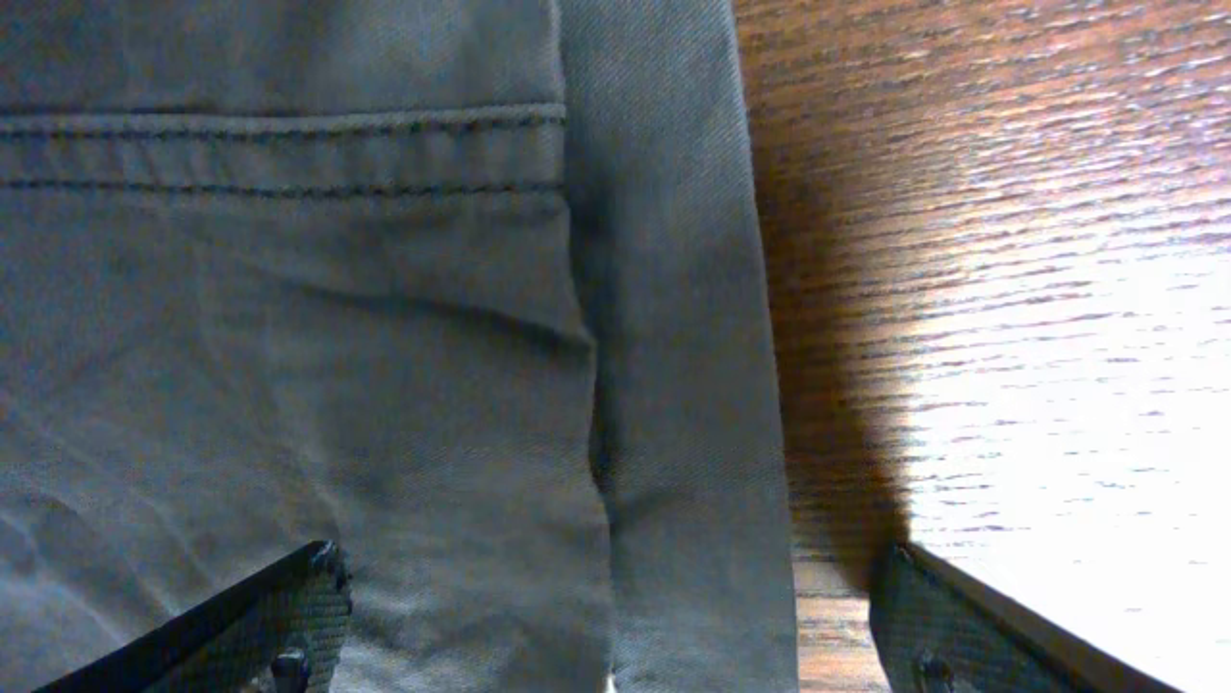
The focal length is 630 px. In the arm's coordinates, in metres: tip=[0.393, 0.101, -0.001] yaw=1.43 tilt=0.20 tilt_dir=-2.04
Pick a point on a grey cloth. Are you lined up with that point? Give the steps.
Grey cloth: pixel (387, 326)
Spot straight below the gripper: (618, 537)
Error right in the picture ≈ -0.036 m
Error up in the picture ≈ 0.034 m
Picture right, in the arm's axes = (cos(yaw), sin(yaw)) = (cos(1.43), sin(1.43)) = (0.140, 0.990)
Picture up, in the arm's axes = (-sin(yaw), cos(yaw)) = (-0.990, 0.140)
Move = error right × picture right + error up × picture up = -0.036 × (0.140, 0.990) + 0.034 × (-0.990, 0.140) = (-0.039, -0.031) m
Goal = tip + move = (0.393, 0.101) + (-0.039, -0.031) = (0.354, 0.070) m
Distance to move = √((-0.039)² + (-0.031)²) = 0.050 m
Lined up (within 0.02 m)? 0.050 ≥ 0.02, so no
